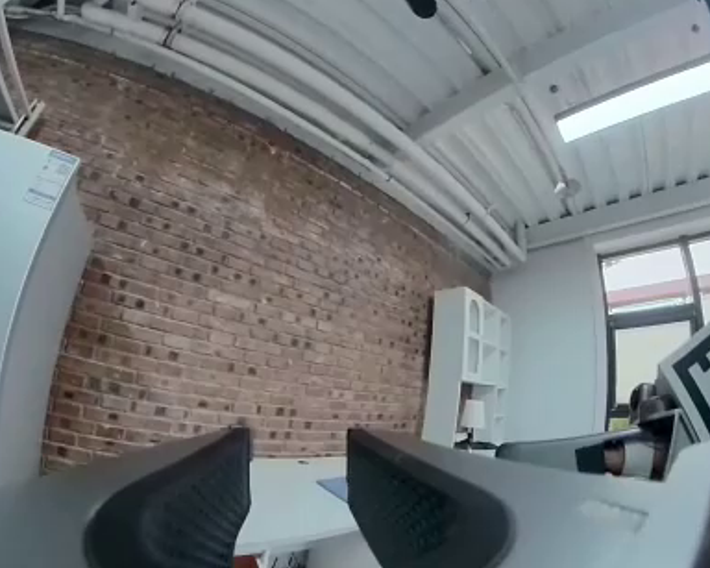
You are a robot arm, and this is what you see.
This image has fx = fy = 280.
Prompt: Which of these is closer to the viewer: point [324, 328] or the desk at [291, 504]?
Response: The desk at [291, 504] is in front.

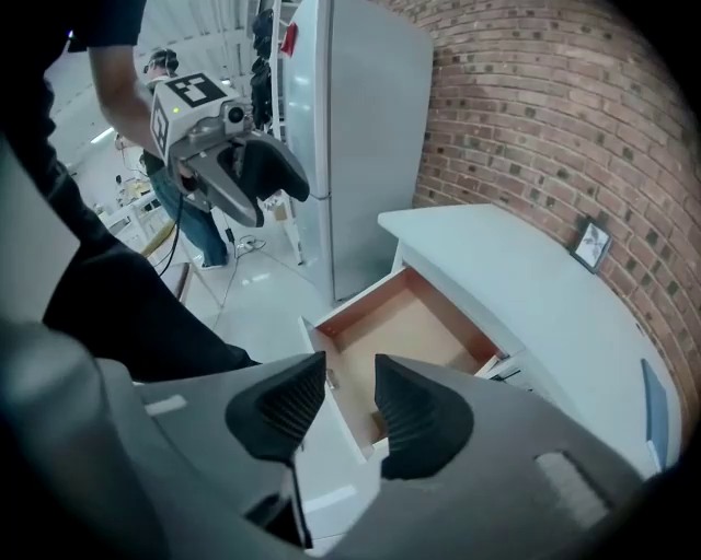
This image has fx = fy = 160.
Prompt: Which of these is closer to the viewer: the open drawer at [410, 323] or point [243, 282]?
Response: The open drawer at [410, 323] is in front.

